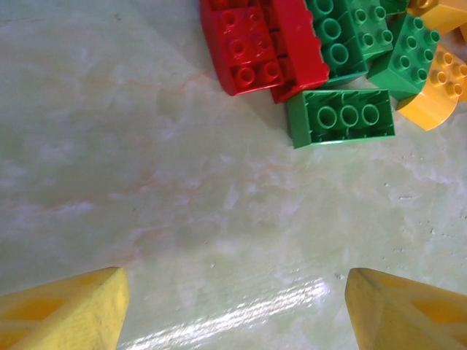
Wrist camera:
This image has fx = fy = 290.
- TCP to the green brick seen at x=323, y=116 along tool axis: 10.2cm
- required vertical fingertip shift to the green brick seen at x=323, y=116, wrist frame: up by 1.9cm
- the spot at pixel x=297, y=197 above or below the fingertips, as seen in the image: above
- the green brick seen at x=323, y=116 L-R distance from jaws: right by 5.2cm
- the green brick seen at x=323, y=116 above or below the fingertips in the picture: above
